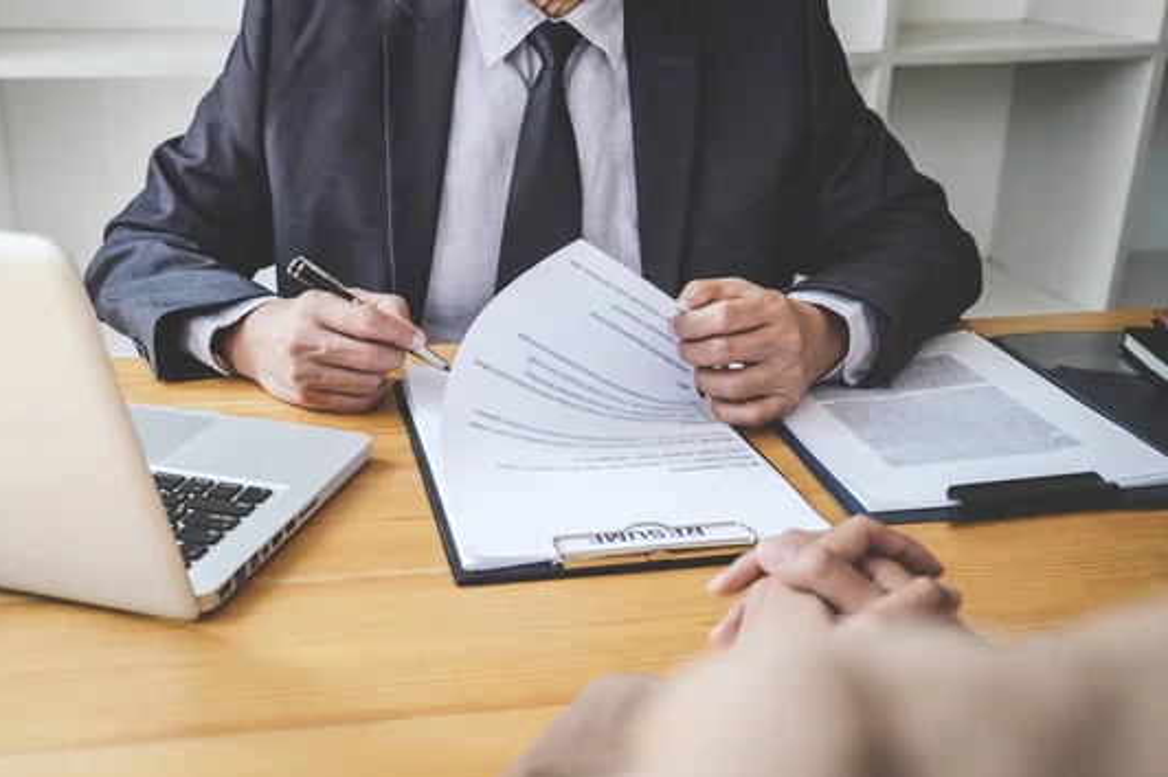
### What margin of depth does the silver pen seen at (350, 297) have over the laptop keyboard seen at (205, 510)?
about 0.232 m

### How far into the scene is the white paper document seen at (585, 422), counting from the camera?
about 1.213 m

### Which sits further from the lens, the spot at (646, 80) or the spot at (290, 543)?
the spot at (646, 80)

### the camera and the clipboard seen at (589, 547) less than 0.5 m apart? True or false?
false

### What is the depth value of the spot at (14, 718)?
about 0.940 m

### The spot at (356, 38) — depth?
about 1.506 m

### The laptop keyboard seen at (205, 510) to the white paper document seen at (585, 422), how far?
about 0.256 m

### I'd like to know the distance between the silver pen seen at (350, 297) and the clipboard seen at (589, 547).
about 0.333 m

